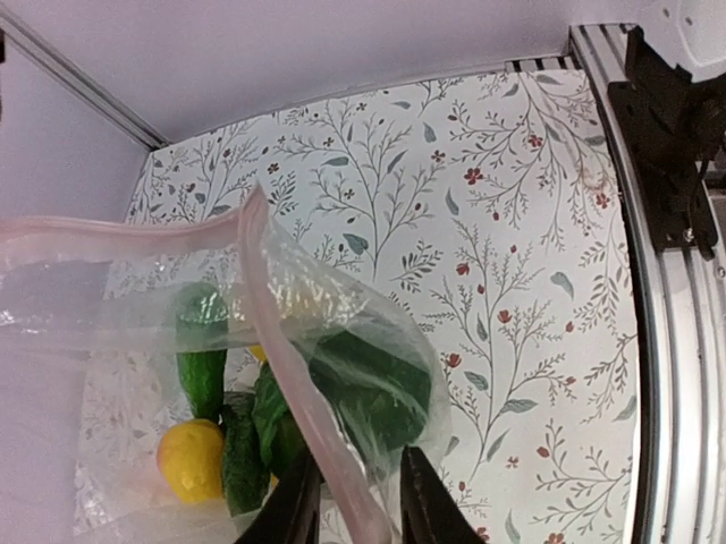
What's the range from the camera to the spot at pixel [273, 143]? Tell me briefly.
The depth of the spot at pixel [273, 143] is 19.3 inches.
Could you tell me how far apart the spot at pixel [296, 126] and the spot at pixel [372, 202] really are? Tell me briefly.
distance from the spot at pixel [296, 126] to the spot at pixel [372, 202] is roughly 7.0 inches
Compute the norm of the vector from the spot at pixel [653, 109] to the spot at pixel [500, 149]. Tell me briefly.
The distance from the spot at pixel [653, 109] to the spot at pixel [500, 149] is 6.5 inches.
